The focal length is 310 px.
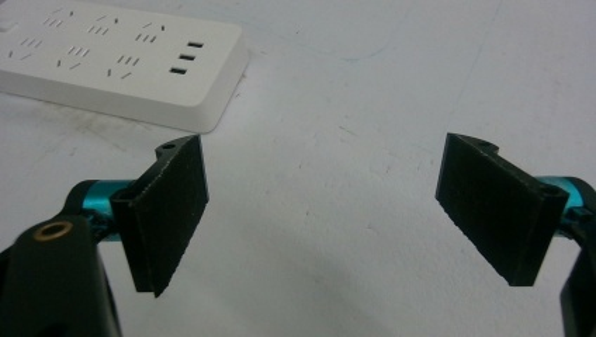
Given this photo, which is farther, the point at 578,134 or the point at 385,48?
the point at 385,48

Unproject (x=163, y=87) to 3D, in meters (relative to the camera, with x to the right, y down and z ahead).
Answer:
(-0.089, -0.054, 0.203)

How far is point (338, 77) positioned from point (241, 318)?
7.21 inches

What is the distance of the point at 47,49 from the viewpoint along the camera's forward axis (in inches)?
8.90

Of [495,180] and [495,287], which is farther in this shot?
[495,287]

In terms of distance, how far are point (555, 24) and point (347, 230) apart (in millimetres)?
275

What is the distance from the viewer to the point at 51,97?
0.230 metres

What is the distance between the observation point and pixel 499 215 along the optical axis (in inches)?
3.18

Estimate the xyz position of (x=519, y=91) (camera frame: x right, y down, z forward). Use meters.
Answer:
(0.169, -0.058, 0.231)

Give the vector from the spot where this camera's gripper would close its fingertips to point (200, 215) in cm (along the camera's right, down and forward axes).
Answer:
(-4.2, 1.0, -0.7)

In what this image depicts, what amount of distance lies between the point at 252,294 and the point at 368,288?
63 mm

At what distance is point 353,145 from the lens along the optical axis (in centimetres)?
21.0

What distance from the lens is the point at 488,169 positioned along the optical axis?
0.276ft

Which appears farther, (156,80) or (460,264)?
(156,80)

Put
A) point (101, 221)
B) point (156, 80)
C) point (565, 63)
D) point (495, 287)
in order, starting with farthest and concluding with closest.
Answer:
1. point (565, 63)
2. point (156, 80)
3. point (495, 287)
4. point (101, 221)

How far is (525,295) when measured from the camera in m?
0.159

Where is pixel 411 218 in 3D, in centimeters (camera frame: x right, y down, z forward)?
(6.8, 3.0, 18.2)

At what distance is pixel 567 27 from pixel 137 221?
0.364 m

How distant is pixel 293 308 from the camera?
0.523 feet

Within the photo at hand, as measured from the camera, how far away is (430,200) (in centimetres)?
18.8

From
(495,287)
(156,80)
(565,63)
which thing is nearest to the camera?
(495,287)

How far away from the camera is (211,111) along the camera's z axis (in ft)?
0.684

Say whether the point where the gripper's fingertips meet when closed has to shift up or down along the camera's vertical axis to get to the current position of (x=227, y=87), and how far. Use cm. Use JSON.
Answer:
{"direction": "up", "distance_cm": 6.5}

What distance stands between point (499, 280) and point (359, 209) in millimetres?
83

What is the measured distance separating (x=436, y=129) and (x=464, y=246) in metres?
0.083

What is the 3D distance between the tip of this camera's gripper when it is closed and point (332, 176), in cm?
8.7

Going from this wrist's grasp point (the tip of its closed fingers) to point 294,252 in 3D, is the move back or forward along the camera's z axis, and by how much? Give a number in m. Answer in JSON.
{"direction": "forward", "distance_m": 0.062}
